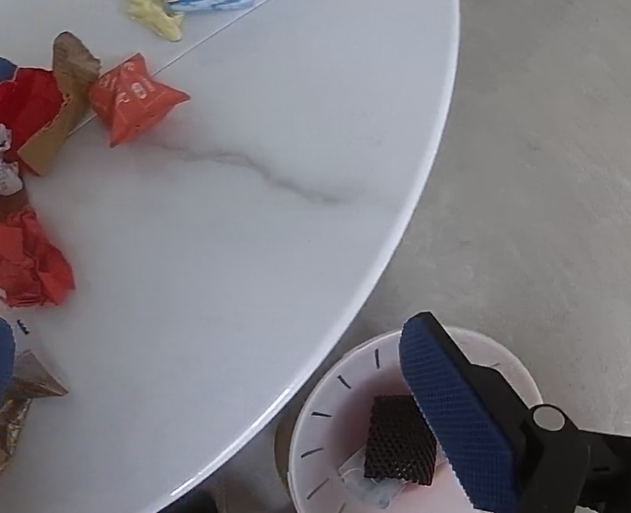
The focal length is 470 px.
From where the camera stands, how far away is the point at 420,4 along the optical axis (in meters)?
0.292

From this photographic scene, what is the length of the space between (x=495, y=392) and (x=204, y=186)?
0.217m

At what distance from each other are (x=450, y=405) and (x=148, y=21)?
0.314 metres

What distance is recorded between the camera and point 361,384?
57.2 centimetres

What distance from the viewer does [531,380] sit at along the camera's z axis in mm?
416

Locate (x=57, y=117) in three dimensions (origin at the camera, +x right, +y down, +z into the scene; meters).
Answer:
(-0.153, -0.082, 0.243)

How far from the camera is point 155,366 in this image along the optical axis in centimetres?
23.7

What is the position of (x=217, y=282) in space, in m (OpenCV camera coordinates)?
(-0.052, 0.014, 0.249)

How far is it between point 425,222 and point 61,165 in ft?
2.840

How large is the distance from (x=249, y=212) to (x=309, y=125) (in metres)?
0.064

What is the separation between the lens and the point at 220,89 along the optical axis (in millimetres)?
286

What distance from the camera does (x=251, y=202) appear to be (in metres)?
0.260

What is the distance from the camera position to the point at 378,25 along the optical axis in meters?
0.289

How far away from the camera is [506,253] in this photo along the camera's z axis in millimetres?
1000

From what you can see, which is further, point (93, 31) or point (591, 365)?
point (591, 365)

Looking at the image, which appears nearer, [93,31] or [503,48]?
[93,31]

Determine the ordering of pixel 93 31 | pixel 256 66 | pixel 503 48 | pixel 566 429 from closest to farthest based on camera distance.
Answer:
pixel 566 429, pixel 256 66, pixel 93 31, pixel 503 48
